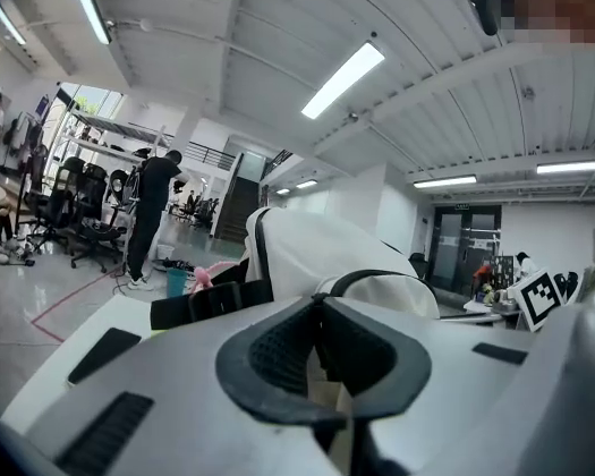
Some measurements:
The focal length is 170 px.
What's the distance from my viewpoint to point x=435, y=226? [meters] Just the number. 3.98
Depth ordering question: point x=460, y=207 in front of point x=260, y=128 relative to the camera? No
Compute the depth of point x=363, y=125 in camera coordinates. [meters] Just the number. 1.93
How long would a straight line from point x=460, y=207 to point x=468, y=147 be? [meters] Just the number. 2.41
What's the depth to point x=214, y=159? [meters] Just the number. 5.69
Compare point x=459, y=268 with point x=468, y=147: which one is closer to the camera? point x=468, y=147
